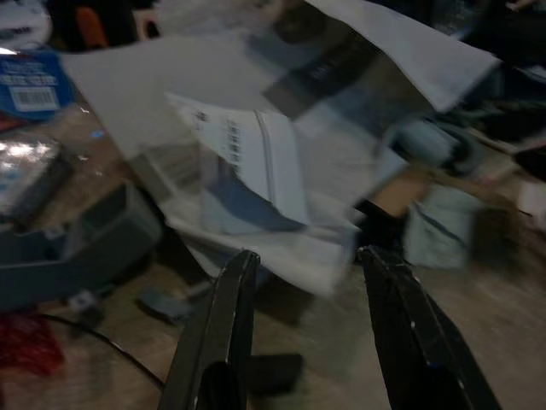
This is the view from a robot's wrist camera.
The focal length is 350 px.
Input: Give the depth of the paper sheets located at 257,163 relative to the camera. A rough figure will do. Tell me briefly.
Output: The depth is 204 millimetres.
Input: How do point 532,350 and point 339,72 compare, which is closer to the camera? Tell me briefly.
Output: It looks like point 532,350 is nearer.
Input: How much further from the camera does point 113,91 appear to be than point 479,397? A rough figure will do. Tell me briefly.
Output: 175 millimetres, approximately.
Input: camera to point 386,36 distance pls
A rough figure will do. Tell me briefly.
Output: Close to 227 millimetres.
Input: Work out how far point 72,336 is from the camera's viewpoint. A rough figure will do. Tell me briefly.
Output: Roughly 197 millimetres from the viewpoint.
